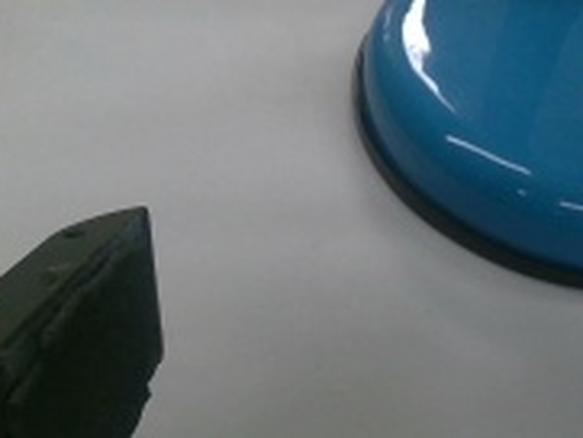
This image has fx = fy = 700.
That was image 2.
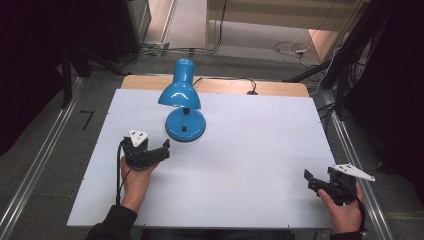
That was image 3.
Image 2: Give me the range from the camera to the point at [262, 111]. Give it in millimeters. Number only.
217
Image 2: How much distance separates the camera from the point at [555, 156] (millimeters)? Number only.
171
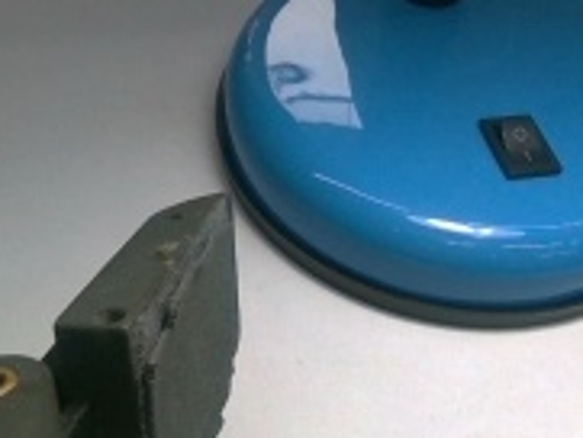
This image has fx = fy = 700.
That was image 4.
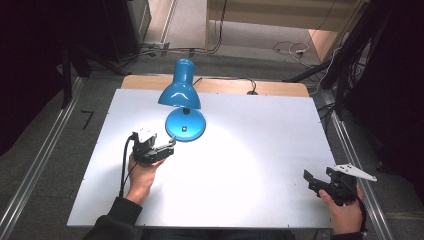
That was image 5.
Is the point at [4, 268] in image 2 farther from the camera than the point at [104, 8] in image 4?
no
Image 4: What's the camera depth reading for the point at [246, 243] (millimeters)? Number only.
182
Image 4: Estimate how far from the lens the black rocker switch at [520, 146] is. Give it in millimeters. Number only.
172
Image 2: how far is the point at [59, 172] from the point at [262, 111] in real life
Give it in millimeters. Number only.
60
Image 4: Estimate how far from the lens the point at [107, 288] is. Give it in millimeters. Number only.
77
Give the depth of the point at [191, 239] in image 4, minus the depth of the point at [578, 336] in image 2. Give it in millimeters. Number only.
-76
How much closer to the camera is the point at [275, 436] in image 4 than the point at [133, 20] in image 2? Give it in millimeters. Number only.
99
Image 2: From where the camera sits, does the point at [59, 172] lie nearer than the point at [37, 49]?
yes
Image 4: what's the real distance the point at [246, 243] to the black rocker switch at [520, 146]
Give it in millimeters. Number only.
74
